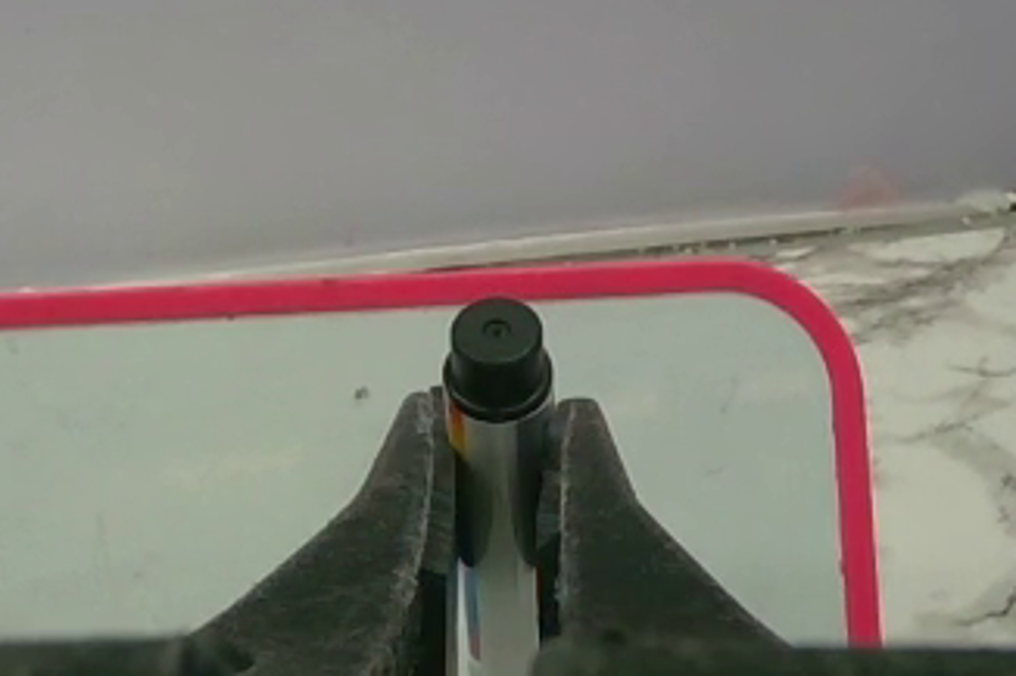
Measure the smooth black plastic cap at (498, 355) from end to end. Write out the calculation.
Physical size ≈ 1.1 cm
Endpoints: (498, 300), (498, 418)
Size in the image = 418 - 300 = 118 px
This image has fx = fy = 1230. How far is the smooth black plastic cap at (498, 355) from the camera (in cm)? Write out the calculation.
Distance = focal length * physical size / size in the image = 1230 * 1.1 / 118 = 11.5 cm
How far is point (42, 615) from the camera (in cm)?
20.0
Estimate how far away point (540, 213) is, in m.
0.655
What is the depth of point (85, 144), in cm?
59.3
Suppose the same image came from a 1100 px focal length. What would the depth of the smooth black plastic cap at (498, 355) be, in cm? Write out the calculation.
Distance = focal length * physical size / size in the image = 1100 * 1.1 / 118 = 10.3 cm
